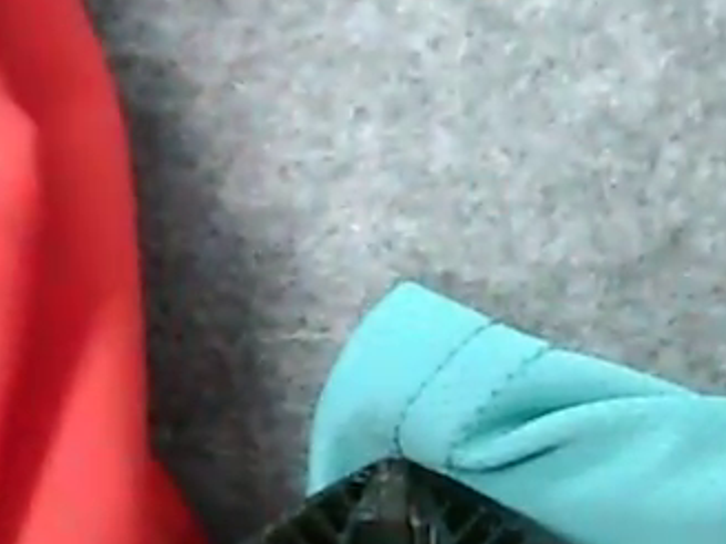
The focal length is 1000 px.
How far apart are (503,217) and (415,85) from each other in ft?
0.07

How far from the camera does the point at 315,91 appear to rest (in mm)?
129

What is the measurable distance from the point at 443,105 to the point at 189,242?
0.04 metres

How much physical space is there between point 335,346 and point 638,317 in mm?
39

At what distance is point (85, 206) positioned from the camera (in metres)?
0.11

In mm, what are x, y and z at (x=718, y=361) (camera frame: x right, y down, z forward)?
(44, 11, 121)

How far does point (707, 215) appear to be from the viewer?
119 mm

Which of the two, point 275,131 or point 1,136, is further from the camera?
point 275,131

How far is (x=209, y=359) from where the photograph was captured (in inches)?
5.41

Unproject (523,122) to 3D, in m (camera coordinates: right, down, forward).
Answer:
(0.020, -0.018, 0.123)

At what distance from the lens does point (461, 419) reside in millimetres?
119

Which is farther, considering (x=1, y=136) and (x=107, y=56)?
(x=107, y=56)

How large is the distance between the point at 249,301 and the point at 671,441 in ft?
0.19

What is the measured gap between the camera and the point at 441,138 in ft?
0.41

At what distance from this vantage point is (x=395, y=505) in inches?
4.46

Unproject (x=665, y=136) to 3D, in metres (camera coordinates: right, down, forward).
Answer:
(0.036, -0.016, 0.119)

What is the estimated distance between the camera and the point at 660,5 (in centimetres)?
11.7

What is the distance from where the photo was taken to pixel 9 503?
0.336ft

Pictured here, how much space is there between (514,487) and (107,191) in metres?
0.06

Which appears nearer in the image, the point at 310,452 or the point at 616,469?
the point at 616,469
